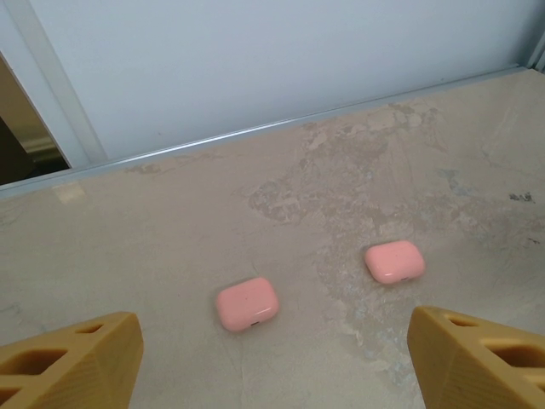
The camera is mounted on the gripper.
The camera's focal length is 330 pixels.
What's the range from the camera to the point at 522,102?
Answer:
23.4 inches.
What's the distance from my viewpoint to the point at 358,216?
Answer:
16.8 inches.
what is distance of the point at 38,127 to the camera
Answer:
20.8 inches.
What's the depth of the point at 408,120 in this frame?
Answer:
22.4 inches.
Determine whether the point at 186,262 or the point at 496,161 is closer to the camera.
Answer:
The point at 186,262.
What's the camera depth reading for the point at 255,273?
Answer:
14.7 inches.
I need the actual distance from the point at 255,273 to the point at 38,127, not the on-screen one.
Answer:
17.2 inches.
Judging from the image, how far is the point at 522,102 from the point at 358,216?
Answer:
16.9 inches.
